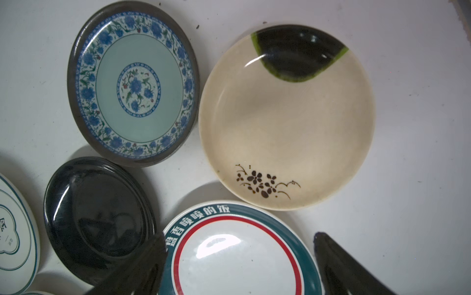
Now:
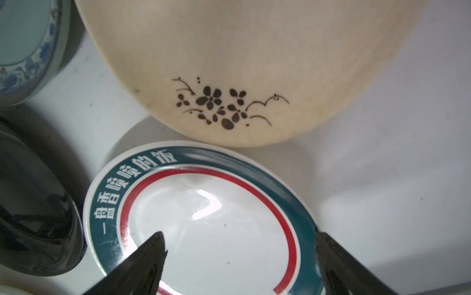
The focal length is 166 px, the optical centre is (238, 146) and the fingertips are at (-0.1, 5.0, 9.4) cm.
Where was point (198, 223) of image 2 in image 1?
[233, 257]
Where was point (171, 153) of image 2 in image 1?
[228, 207]
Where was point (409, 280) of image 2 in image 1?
out of view
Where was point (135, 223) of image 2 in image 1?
[187, 251]
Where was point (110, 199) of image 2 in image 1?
[177, 231]
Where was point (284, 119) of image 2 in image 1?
[297, 196]
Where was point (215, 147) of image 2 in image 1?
[257, 207]
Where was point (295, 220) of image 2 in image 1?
[301, 259]
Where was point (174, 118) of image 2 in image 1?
[235, 188]
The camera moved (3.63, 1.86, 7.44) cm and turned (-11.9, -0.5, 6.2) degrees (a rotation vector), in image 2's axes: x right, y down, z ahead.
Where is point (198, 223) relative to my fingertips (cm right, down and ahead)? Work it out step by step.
Match in image 1: (233, 257)
Lens distortion: small
Corrected for the turn = (233, 257) rotated by (11.9, 0.5, -6.2) degrees = (244, 213)
Parallax in x = 244 - 198 = 46 px
Pixels from centre = 244 - 238 = 6 px
Depth = (focal length * move right - pixels from centre * move ahead) / parallax = (166 * 3.63 - 6 * 7.44) / 46 = (602.58 - 44.64) / 46 = 557.94 / 46 = 12.1 cm
Right of the camera ≈ -2.9 cm
Down from the camera ≈ 5.3 cm
From the fingertips = (right, down, depth) - fingertips = (-2.9, 5.3, 12.1) - (-0.1, 5.0, 9.4) = (-2.8, 0.3, 2.7) cm
Would closing now pinch that exact spot? no
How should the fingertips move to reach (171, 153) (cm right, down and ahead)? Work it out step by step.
Match in image 1: (228, 207)
Lens distortion: small
Corrected for the turn = (228, 207) rotated by (11.9, 0.5, -6.2) degrees = (234, 171)
Parallax in x = 234 - 171 = 63 px
Pixels from centre = 234 - 238 = -4 px
Depth = (focal length * move right - pixels from centre * move ahead) / parallax = (166 * 3.63 - (-4) * 7.44) / 63 = (602.58 - (-29.76)) / 63 = 632.34 / 63 = 10.0 cm
Right of the camera = (x - centre x) * depth / focal length = (171 - 238) * 10.0 / 166 = -4.0 cm
Down from the camera = (y - centre y) * depth / focal length = (153 - 146) * 10.0 / 166 = 0.4 cm
From the fingertips = (right, down, depth) - fingertips = (-4.0, 0.4, 10.0) - (-0.1, 5.0, 9.4) = (-3.9, -4.6, 0.6) cm
Would closing now pinch that exact spot? no
